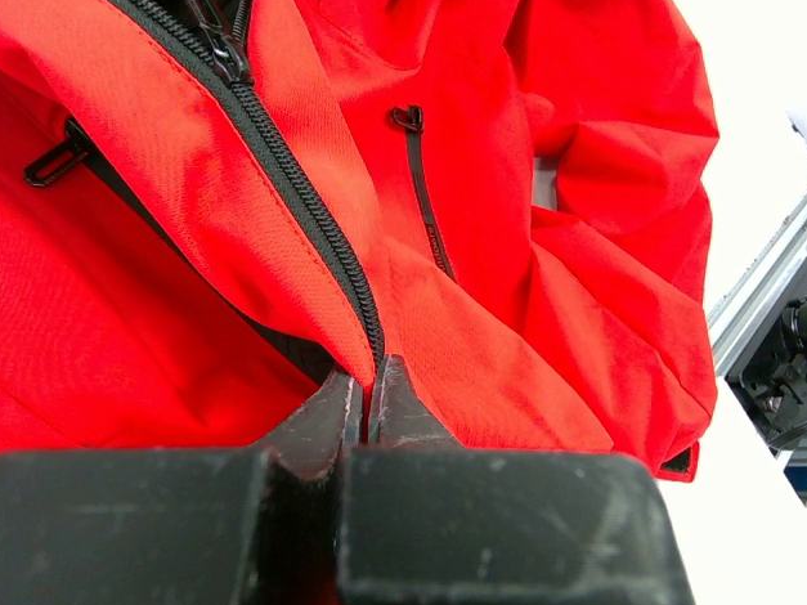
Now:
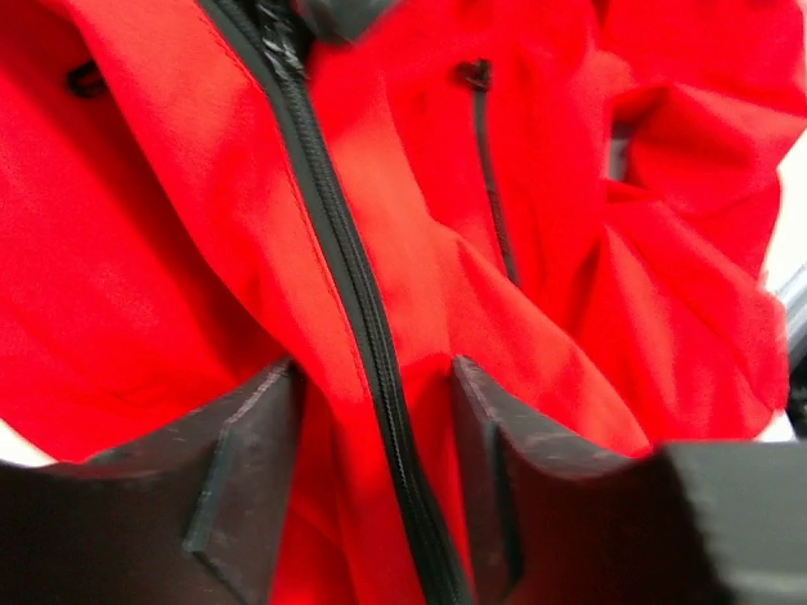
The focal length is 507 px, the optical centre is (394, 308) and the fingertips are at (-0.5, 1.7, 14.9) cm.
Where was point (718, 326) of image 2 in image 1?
[645, 331]
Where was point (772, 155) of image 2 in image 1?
[681, 174]
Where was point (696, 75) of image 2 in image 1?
[611, 108]
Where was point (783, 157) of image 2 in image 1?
[700, 171]
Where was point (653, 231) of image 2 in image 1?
[581, 254]
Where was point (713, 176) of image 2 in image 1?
[633, 198]
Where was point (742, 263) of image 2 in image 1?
[667, 273]
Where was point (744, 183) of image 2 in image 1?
[661, 202]
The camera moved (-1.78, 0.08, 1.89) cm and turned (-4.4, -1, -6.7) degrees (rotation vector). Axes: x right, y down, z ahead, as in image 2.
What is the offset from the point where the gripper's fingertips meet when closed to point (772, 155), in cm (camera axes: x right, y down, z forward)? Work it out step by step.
Match in image 1: (681, 174)
Lens distortion: small
Corrected for the turn = (681, 174) rotated by (4.4, 1, 6.7) degrees = (716, 166)
Shift in x = 716 - 772 = -56 px
Pixels from centre = 716 - 394 = 322 px
Depth = (focal length * move right - pixels from centre * move ahead) / shift = (507 * (-1.78) - 322 * 1.89) / (-56) = (-902.46 - 608.58) / (-56) = -1511.04 / (-56) = 27.0 cm
Right of the camera ≈ 20.5 cm
Down from the camera ≈ -8.3 cm
From the fingertips = (right, down, depth) - fingertips = (20.5, -8.3, 27.0) - (-0.5, 1.7, 14.9) = (21.0, -10.0, 12.1) cm
If I closed now, would that point be between the fingertips? no
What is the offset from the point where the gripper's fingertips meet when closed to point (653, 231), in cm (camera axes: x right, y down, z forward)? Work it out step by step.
Match in image 1: (581, 254)
Lens distortion: small
Corrected for the turn = (581, 254) rotated by (4.4, 1, 6.7) degrees = (600, 237)
Shift in x = 600 - 653 = -53 px
Pixels from centre = 600 - 394 = 206 px
Depth = (focal length * move right - pixels from centre * move ahead) / shift = (507 * (-1.78) - 206 * 1.89) / (-53) = (-902.46 - 389.34) / (-53) = -1291.8 / (-53) = 24.4 cm
Right of the camera = (x - centre x) * depth / focal length = (653 - 394) * 24.4 / 507 = 12.5 cm
Down from the camera = (y - centre y) * depth / focal length = (231 - 308) * 24.4 / 507 = -3.7 cm
From the fingertips = (right, down, depth) - fingertips = (12.5, -3.7, 24.4) - (-0.5, 1.7, 14.9) = (13.0, -5.4, 9.5) cm
If I closed now, would that point be between the fingertips? no
